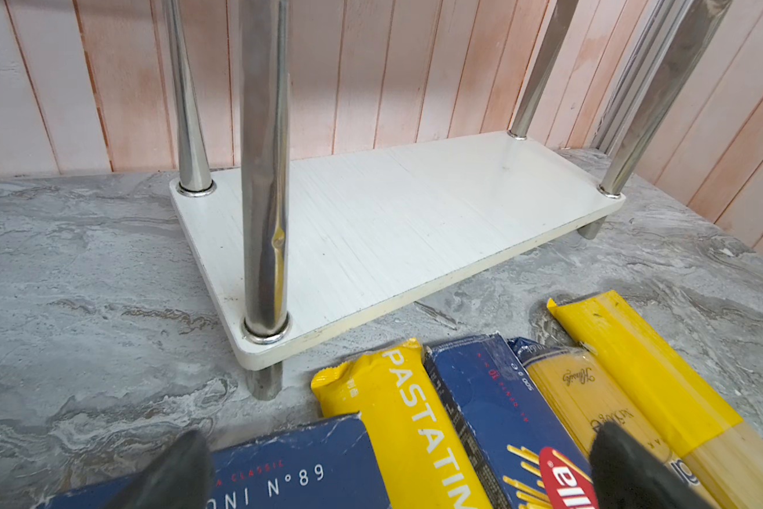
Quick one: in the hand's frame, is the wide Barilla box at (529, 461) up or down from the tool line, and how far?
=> 14.4 centimeters down
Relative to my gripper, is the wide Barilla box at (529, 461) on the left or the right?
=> Right
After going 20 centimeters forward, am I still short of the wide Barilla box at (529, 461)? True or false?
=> False
